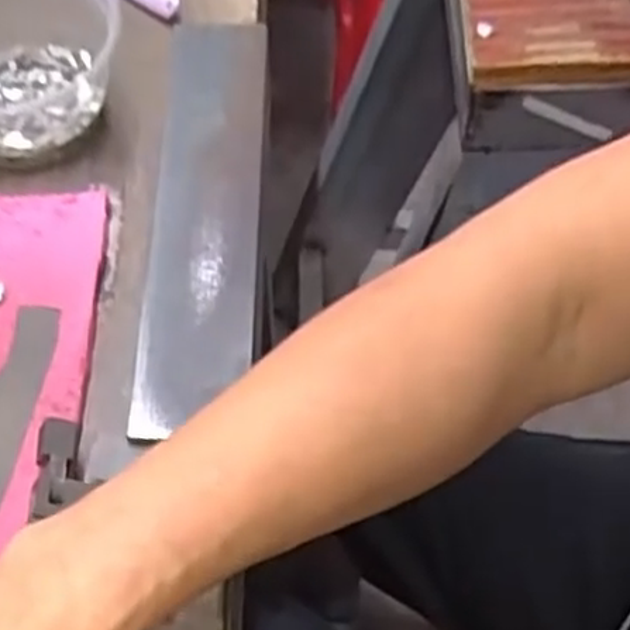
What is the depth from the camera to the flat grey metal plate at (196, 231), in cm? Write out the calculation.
Opposite edges: (215, 25), (167, 438)
Actual size parallel to the image plane ≈ 19.4 cm
Size in pixels = sqrt((215 - 167)^2 + (438 - 25)^2) = 416 px
Focal length ≈ 960 px
Depth = focal length * actual size / size in pixels = 960 * 19.4 / 416 = 44.8 cm
